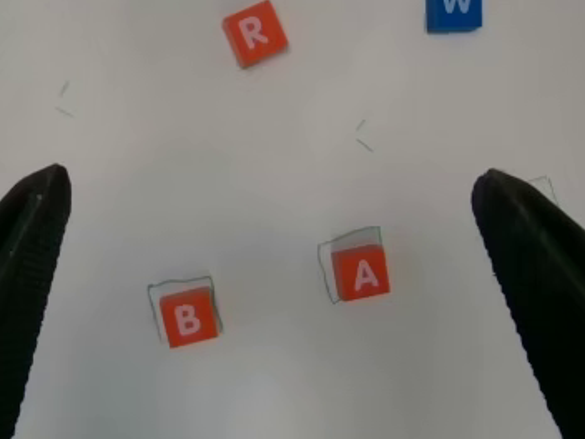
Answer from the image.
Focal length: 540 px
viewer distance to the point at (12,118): 29.9 cm.
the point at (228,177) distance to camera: 33.0 cm.
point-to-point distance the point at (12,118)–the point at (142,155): 8.0 cm.
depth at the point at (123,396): 32.6 cm.
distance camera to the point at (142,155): 31.7 cm.
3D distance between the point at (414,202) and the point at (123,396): 22.2 cm.
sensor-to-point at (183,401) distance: 33.4 cm.
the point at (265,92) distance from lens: 33.1 cm.
